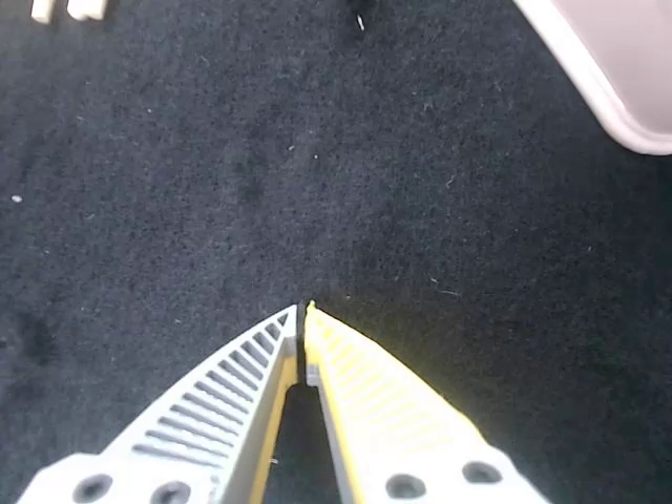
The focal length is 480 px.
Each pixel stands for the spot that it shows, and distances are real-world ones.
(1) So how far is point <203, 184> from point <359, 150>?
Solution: 1.9 in.
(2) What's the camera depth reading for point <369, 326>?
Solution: 5.4 in.
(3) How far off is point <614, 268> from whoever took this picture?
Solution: 5.5 in.
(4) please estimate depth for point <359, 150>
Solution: 5.6 in.
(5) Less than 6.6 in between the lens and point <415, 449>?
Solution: Yep.
